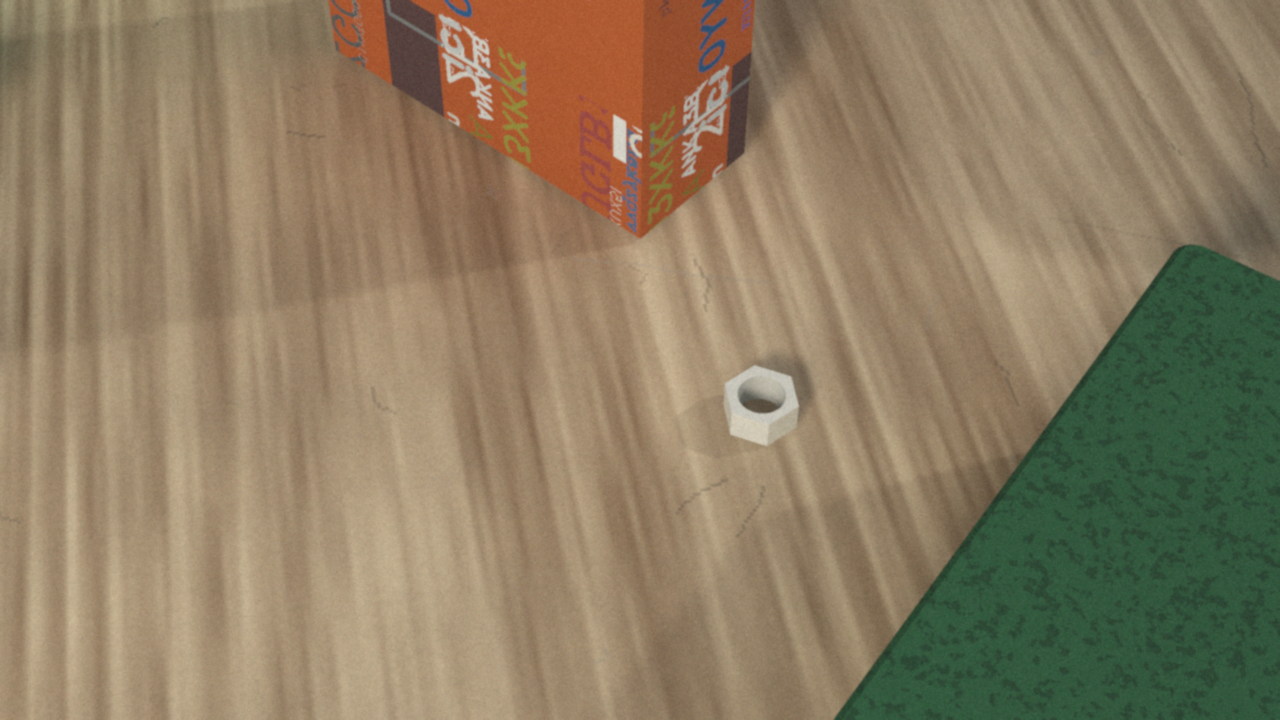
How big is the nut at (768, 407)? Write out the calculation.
True size ≈ 1.1 cm
Edge pixels: (724, 394), (797, 416)
Size in pixels = √((797 − 724)² + (416 − 394)²) = 76 px
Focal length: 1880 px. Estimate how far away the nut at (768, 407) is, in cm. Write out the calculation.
Distance = focal length × true size ÷ size in pixels = 1880 × 1.1 ÷ 76 = 27.2 cm
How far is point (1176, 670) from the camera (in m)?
0.198
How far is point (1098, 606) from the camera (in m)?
0.204
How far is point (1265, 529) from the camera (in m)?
0.211
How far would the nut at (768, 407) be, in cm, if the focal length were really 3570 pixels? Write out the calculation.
Distance = focal length × true size ÷ size in pixels = 3570 × 1.1 ÷ 76 = 51.7 cm
